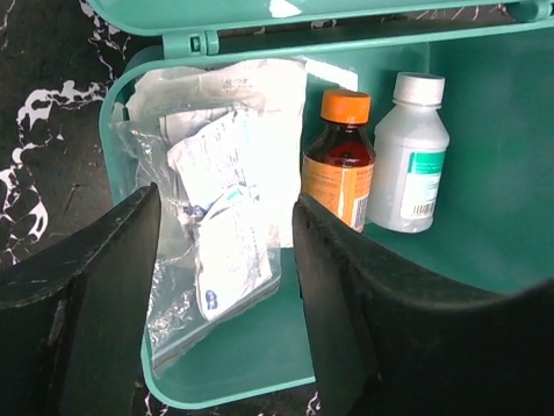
Panning which way, right or left, would be a mistake if you want the white bottle seen at (412,138) centred in the shot? -> left
To centre the white bottle seen at (412,138) by trimming the frame, which side should I trim, right or left? -> left
